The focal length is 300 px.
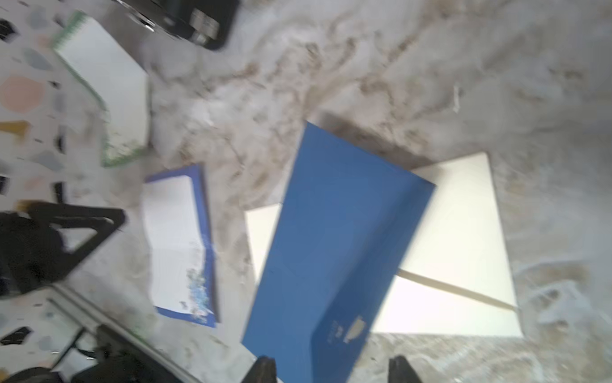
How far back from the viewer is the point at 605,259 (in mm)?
150

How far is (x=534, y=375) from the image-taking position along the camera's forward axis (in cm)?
17.1

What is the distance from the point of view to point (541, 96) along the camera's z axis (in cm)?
16.5

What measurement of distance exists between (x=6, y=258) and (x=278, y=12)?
283 millimetres

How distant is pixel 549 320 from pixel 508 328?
0.075 ft

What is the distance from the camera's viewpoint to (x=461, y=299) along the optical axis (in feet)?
0.63

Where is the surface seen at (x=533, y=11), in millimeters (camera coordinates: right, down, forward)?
(132, -97, 166)

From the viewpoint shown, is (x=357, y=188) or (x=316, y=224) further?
(x=316, y=224)

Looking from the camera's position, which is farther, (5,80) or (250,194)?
(5,80)

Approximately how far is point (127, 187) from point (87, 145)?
12.7 centimetres

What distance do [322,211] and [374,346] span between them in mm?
110

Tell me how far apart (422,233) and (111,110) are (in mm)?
446

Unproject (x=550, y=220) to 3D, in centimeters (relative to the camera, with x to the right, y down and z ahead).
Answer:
(14.4, 1.6, 16.4)

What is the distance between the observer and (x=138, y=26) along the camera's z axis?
1.315 feet

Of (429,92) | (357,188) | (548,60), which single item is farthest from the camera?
(357,188)

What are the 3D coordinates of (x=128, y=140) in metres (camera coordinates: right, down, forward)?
(-0.234, -0.063, 0.427)

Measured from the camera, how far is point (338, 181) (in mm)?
234

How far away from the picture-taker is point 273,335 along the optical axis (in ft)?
0.93

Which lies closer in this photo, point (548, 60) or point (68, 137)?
point (548, 60)

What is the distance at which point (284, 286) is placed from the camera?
0.900 ft

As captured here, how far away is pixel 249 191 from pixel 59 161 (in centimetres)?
52.2

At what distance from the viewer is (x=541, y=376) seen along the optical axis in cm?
16.9

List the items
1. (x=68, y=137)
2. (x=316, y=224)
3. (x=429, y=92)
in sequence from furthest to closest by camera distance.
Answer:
(x=68, y=137) > (x=316, y=224) > (x=429, y=92)
